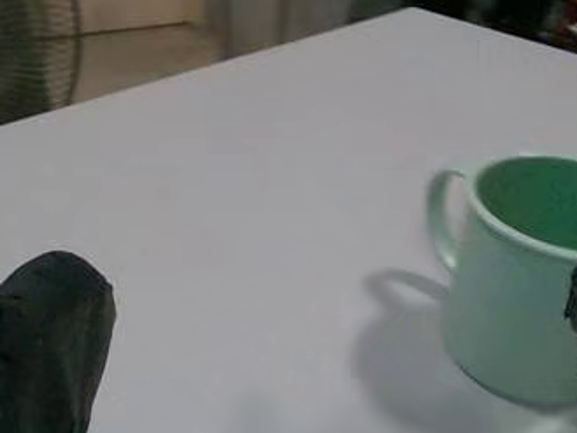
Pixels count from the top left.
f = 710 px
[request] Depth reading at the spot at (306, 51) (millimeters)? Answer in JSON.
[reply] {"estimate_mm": 649}
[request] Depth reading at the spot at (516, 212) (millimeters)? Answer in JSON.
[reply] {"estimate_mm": 329}
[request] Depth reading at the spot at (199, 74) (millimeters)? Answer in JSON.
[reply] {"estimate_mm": 590}
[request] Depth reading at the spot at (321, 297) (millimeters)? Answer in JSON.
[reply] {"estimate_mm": 342}
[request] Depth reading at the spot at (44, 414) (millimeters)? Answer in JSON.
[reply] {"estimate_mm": 75}
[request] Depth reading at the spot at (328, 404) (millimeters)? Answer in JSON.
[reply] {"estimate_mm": 287}
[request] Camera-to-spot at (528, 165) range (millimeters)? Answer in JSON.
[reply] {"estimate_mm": 319}
